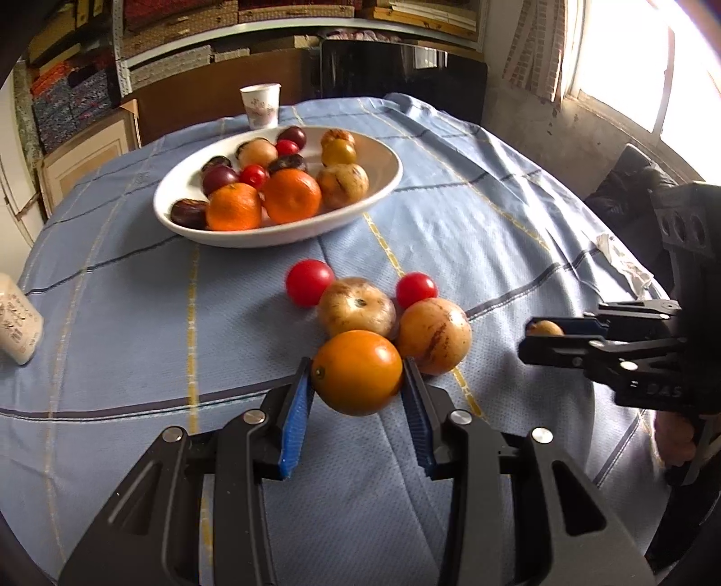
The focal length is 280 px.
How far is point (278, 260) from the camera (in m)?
0.209
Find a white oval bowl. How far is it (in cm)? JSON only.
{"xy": [383, 189], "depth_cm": 21.0}
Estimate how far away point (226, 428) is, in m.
0.069
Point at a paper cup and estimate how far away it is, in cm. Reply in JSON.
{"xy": [260, 106], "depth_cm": 38.5}
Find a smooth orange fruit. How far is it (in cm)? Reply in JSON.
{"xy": [357, 372], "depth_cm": 10.3}
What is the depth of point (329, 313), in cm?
15.1
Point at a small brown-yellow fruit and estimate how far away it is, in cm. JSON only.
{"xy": [545, 328], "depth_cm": 13.9}
